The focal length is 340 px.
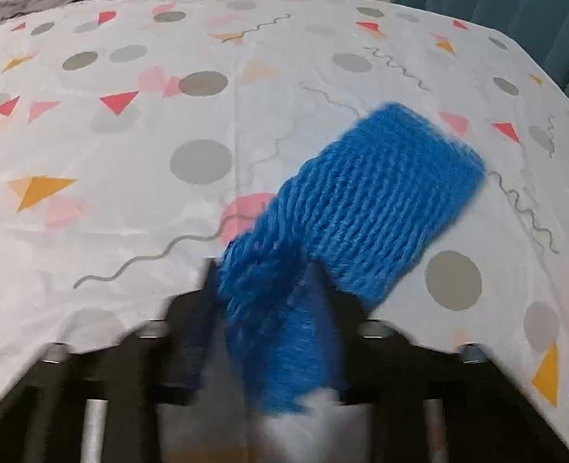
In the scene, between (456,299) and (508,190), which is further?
(508,190)

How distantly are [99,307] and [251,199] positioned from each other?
3.26 inches

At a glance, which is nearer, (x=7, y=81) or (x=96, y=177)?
(x=96, y=177)

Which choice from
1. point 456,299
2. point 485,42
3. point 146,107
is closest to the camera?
point 456,299

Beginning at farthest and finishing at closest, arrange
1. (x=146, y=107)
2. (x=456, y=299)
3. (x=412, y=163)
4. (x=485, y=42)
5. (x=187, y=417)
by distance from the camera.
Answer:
(x=485, y=42)
(x=146, y=107)
(x=412, y=163)
(x=456, y=299)
(x=187, y=417)

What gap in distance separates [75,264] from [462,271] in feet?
0.580

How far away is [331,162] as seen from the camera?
0.154 metres

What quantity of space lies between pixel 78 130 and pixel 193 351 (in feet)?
0.535

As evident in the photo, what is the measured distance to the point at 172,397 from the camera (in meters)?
0.066

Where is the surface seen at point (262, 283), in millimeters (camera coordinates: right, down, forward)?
(-8, 19, 119)

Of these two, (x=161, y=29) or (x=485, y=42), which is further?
(x=485, y=42)

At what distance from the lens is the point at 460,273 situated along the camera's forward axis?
0.468ft

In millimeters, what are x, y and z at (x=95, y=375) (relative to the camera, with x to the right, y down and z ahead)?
(-44, 36, 65)

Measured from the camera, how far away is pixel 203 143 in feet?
0.554

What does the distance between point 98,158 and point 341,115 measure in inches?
5.71

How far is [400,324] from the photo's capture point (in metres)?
0.128

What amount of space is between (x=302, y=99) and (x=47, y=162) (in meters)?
0.161

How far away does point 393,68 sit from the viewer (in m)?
0.236

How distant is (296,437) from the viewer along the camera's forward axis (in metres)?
0.101

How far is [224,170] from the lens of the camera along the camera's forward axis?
161 millimetres

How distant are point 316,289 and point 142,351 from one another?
55mm

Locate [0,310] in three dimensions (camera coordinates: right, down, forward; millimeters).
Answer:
(-124, 41, 105)

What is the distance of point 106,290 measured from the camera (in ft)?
0.396
